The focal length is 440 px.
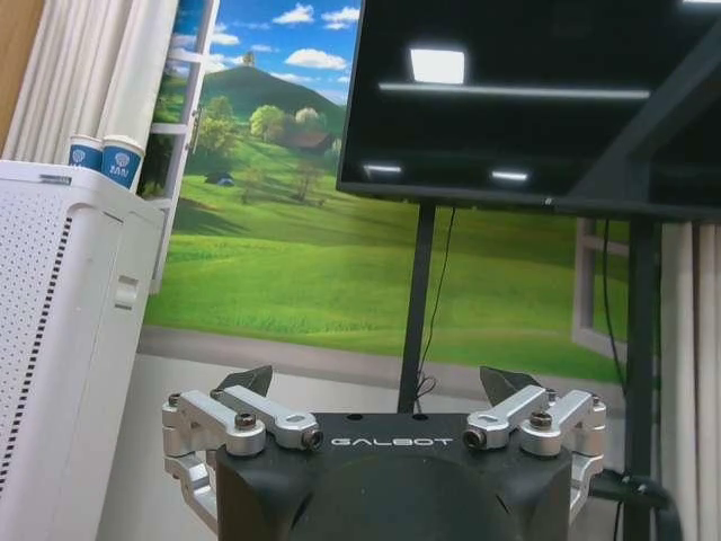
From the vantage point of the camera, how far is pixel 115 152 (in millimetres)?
972

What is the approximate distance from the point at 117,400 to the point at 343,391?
543 millimetres

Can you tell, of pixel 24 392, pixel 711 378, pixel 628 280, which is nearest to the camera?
pixel 24 392

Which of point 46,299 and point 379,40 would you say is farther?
point 379,40

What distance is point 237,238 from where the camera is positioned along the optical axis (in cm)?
129.7

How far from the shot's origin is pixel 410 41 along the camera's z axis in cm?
107.1

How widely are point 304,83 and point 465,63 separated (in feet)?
1.763

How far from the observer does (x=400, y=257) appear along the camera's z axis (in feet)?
4.039

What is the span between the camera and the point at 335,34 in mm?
1388

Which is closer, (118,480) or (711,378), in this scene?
(711,378)

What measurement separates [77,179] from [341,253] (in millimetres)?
656

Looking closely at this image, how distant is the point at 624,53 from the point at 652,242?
43.7 cm

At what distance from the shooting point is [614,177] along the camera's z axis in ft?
3.120

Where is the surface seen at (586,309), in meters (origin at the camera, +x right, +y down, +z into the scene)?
(0.609, 0.093, 1.151)

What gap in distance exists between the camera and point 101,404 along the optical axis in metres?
0.952

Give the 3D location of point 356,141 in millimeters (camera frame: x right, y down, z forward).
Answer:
(5, -316, 1050)

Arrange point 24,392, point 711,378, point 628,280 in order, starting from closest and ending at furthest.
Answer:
point 24,392 → point 711,378 → point 628,280

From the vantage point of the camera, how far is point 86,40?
1.321m

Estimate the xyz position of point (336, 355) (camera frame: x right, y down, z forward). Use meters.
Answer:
(-0.050, 0.222, 1.203)

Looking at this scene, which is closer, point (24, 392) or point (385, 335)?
point (24, 392)

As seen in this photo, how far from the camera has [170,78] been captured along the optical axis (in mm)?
1424

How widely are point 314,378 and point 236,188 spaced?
1.993ft

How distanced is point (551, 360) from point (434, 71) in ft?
2.565
